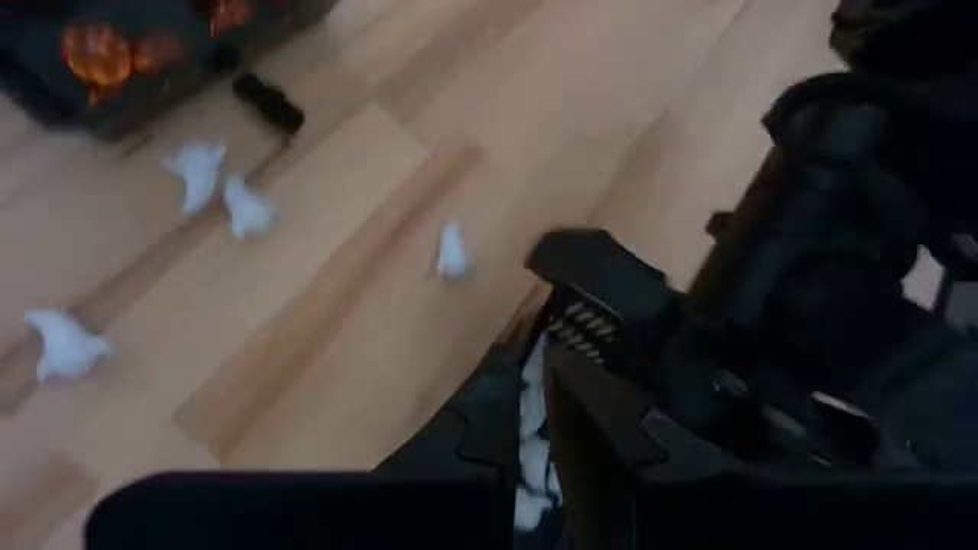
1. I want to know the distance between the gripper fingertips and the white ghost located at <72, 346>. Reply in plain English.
18.6 cm, roughly.
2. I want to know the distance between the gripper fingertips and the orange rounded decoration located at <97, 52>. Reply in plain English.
22.9 cm, roughly.
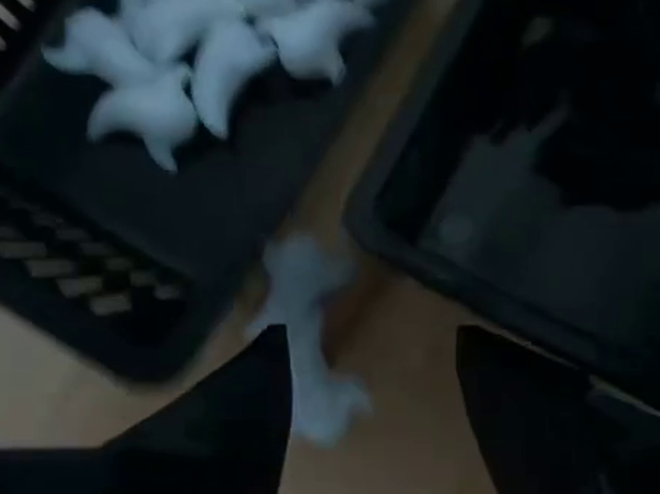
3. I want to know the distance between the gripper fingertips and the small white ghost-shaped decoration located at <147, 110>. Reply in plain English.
8.9 cm, roughly.
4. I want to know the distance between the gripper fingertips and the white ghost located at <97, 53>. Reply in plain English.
11.1 cm, roughly.
